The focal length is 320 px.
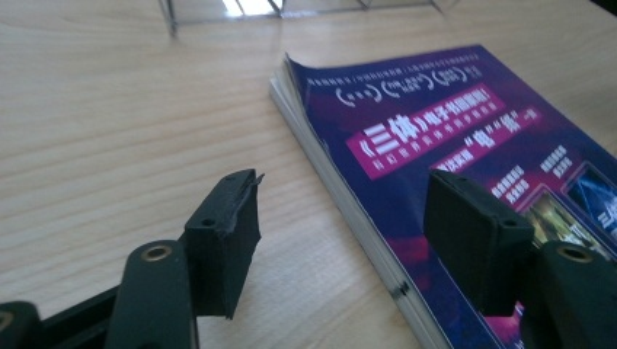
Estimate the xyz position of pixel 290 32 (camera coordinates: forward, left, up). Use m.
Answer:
(0.228, 0.013, 0.103)

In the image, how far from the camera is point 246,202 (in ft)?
0.270

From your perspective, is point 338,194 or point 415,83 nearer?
point 338,194

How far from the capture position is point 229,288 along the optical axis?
0.230 ft

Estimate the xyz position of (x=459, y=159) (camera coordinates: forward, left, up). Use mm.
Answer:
(170, -81, 8)

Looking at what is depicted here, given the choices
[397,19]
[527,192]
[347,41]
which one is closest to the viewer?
[527,192]

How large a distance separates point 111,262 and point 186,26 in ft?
0.525

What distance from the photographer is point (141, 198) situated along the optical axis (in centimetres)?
13.9

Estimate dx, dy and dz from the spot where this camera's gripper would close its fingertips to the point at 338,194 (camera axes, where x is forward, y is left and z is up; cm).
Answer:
(3.6, -0.4, -0.2)

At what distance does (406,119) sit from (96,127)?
16.3 cm

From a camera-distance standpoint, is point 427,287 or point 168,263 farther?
point 427,287

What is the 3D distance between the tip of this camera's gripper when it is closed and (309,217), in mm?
38

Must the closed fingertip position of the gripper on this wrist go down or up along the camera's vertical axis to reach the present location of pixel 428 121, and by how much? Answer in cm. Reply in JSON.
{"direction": "up", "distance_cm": 3.9}

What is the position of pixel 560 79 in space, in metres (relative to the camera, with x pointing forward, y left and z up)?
(0.264, -0.213, 0.081)

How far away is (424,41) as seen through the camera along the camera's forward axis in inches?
10.10

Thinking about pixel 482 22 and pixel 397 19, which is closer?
pixel 397 19

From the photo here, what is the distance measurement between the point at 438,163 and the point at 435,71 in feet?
0.278

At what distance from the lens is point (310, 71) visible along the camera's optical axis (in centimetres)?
18.5

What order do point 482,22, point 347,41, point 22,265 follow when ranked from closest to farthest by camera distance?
point 22,265, point 347,41, point 482,22

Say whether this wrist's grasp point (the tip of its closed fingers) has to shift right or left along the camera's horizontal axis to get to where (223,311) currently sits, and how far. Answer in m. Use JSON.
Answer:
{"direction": "left", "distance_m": 0.028}

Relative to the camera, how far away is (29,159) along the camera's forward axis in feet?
0.455

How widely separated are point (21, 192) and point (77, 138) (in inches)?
1.27

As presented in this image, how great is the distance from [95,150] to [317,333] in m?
0.129

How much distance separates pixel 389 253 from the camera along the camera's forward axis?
0.128 meters

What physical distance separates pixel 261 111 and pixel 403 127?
0.266 feet

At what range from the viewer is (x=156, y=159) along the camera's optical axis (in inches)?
5.93

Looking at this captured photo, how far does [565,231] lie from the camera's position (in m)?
0.154
